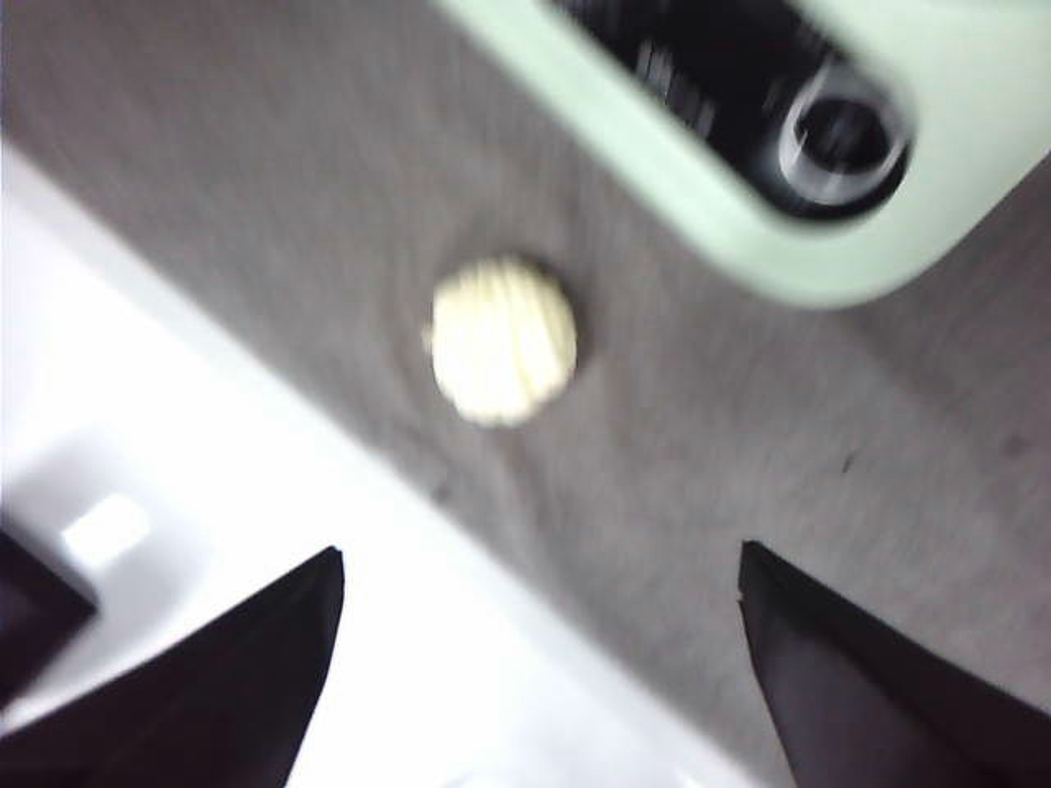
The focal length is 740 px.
What distance separates the bun at (504, 340) from the camera?
1) 10 in
2) 7 in
1)
Measure the width of the bun at (504, 340) from the image.
1) 2 in
2) 4 in
3) 1 in
1)
